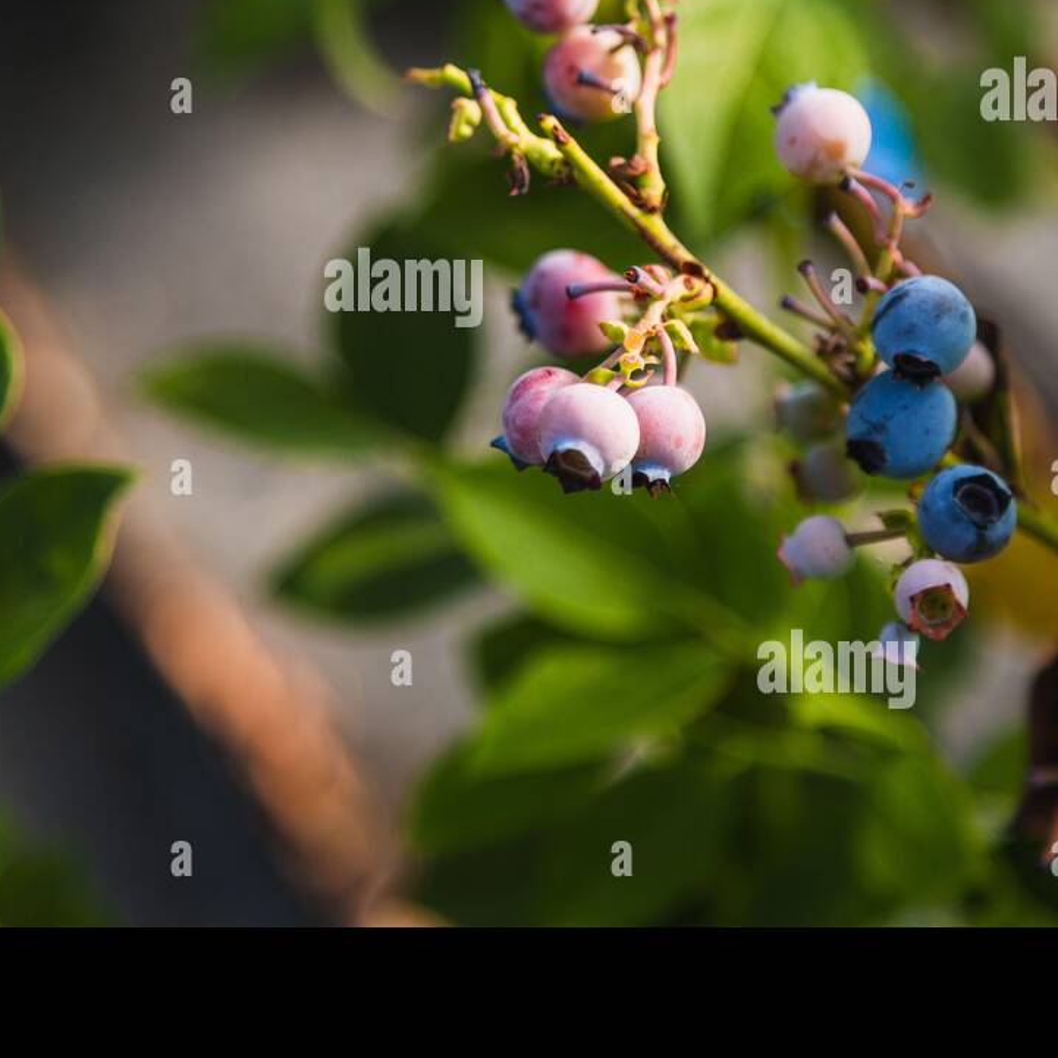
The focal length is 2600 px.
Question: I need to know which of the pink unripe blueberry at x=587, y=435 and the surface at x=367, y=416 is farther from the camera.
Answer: The surface at x=367, y=416

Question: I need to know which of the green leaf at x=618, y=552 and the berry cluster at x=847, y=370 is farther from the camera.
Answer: The green leaf

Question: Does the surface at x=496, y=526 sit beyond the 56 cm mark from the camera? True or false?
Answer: False

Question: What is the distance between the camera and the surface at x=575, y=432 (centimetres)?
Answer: 27.6 cm

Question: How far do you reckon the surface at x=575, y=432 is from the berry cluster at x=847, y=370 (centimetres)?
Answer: 4.2 cm

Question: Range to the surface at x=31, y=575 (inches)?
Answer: 13.5 in

